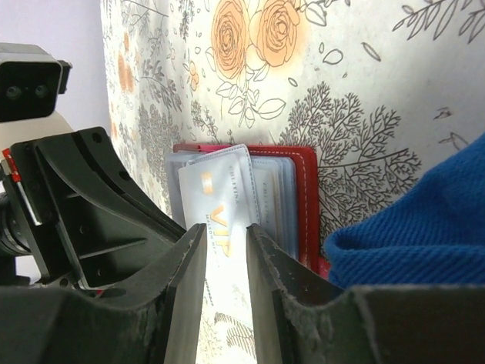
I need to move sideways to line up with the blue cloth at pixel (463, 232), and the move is 4.9cm right.
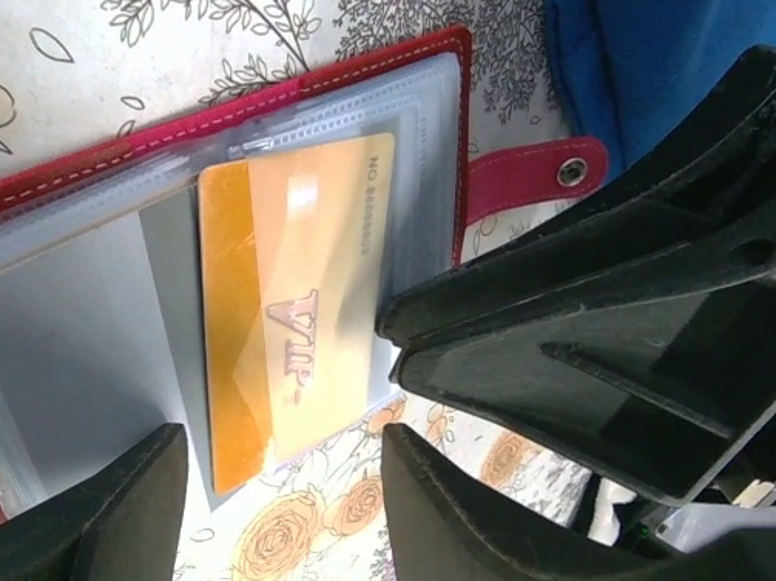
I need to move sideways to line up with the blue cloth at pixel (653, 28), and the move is 10.6cm right.
